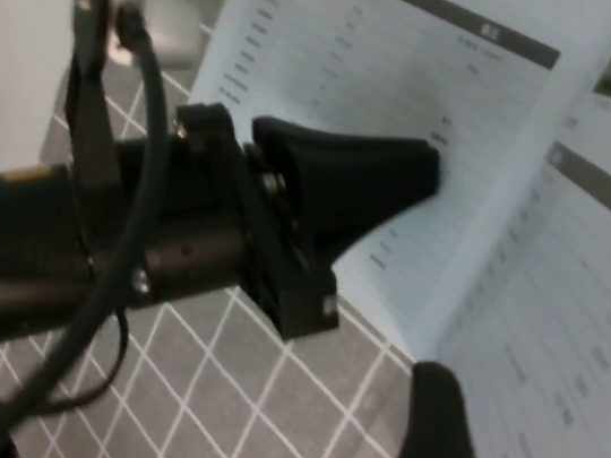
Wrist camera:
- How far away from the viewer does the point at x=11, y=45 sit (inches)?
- Roughly 23.1 in
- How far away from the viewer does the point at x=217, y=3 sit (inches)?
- Roughly 16.3 in
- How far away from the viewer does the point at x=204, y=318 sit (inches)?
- Roughly 16.0 in
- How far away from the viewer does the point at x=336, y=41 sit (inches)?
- Roughly 12.6 in
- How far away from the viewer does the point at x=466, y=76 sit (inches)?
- Roughly 10.8 in
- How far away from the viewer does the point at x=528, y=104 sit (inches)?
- Roughly 10.4 in
